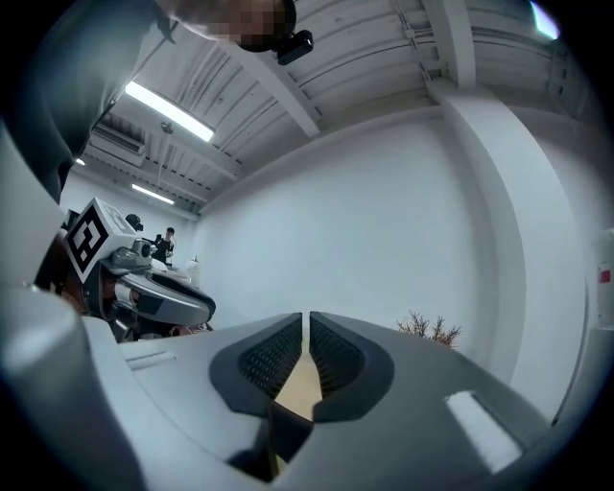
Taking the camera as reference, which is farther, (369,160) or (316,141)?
(316,141)

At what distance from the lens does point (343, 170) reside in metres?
1.201

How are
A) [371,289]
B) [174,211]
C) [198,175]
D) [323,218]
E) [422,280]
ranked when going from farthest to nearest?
[174,211] → [198,175] → [323,218] → [371,289] → [422,280]

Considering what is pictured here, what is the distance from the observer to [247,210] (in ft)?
6.416

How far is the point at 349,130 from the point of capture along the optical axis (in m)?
1.233

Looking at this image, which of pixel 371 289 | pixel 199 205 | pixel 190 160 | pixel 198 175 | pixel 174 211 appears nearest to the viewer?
pixel 371 289

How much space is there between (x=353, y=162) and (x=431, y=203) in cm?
73.9

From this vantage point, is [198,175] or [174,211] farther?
[174,211]

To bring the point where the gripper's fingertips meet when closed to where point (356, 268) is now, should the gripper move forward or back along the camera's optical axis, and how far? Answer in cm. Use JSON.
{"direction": "forward", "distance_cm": 79.3}

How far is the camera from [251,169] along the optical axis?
2092 mm

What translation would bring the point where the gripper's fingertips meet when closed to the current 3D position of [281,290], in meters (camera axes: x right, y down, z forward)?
(-0.211, 0.357, 1.091)

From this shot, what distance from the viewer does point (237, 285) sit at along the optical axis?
5.235 feet

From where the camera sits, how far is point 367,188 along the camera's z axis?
3.342ft

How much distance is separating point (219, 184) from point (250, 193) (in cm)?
145.3

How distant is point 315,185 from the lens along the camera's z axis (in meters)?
1.345

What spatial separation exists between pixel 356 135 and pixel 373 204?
2.843 feet

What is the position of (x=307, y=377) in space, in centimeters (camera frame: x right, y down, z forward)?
(0.2, 50.7, 42.7)

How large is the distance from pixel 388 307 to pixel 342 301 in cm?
28.0

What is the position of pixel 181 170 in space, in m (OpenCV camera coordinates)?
(-2.605, -1.504, 2.270)

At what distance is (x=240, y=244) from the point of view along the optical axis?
181.1 centimetres

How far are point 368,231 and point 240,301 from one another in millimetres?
1486

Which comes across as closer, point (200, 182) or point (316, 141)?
point (316, 141)

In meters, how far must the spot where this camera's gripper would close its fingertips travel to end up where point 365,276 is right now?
0.847

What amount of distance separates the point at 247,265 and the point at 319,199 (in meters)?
1.064

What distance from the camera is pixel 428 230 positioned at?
703mm

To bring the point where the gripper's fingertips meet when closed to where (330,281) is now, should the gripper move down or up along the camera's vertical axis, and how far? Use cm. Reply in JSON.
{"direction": "down", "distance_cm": 21.8}

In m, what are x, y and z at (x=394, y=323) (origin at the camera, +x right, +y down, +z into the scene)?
(0.485, 0.450, 0.669)
